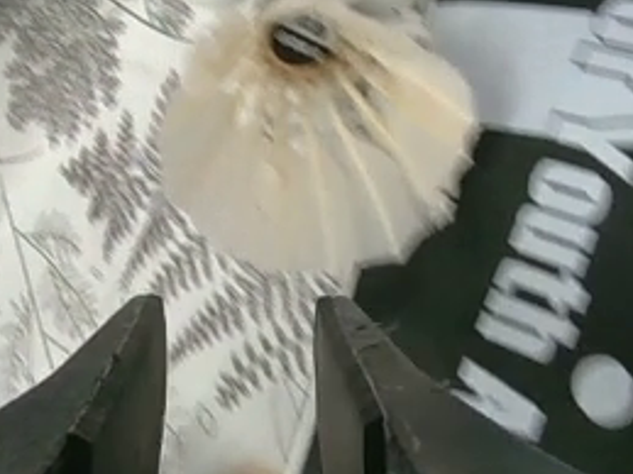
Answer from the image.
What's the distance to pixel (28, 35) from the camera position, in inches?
13.1 inches
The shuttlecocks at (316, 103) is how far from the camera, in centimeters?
22.1 centimeters
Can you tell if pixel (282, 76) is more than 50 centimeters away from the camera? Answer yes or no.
no
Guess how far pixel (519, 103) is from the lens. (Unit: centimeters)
21.1 centimeters
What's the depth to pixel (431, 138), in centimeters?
20.7 centimeters
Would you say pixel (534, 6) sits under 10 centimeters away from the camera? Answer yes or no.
no
